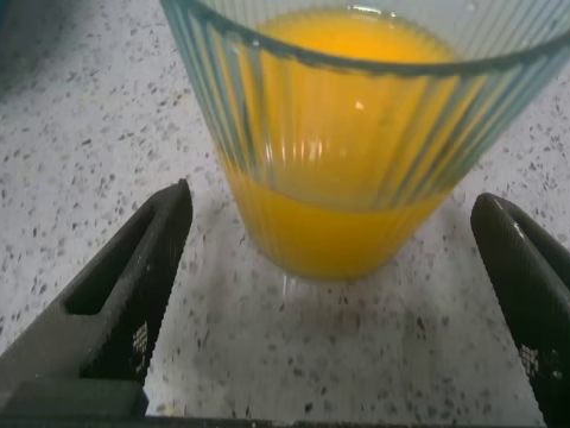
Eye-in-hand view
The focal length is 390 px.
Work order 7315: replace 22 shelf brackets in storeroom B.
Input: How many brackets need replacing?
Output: The work order calls for 22 shelf brackets to be replaced.
Input: 10 centimeters — is the point at (31,178) closer than that to the camera? (yes/no)
Output: No
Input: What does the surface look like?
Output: Pale and speckled with grey
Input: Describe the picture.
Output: A ribbed, clear glass holding orange-yellow liquid stands on a speckled pale surface between two dark gripper fingers.
Input: Check whether the distance from the camera to the point at (178,93) exceeds 8 centimeters. (yes/no)
Output: Yes
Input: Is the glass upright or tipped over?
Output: Upright
Input: distance from camera to the cup at (379,113) in centimetres? Tell me briefly.
Output: The cup at (379,113) is at a depth of 5.7 centimeters.
Input: how much behind the liquid at (336,214) is the point at (491,177)
(Unit: centimetres) Answer in a sentence.
Output: Relative to the liquid at (336,214), the point at (491,177) is further back by 7.9 centimeters.
